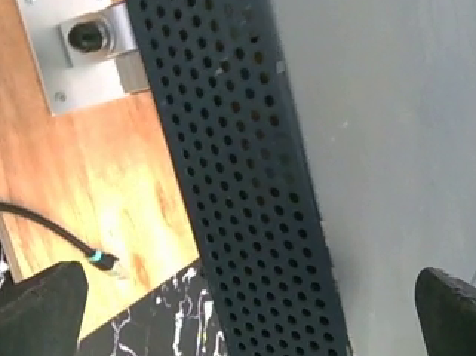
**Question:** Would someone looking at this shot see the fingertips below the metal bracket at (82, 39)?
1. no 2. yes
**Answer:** 2

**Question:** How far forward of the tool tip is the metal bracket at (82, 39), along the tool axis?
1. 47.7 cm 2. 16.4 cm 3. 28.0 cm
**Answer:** 3

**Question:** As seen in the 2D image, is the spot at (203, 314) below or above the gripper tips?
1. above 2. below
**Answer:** 2

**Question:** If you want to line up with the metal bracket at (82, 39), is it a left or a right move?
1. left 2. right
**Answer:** 1

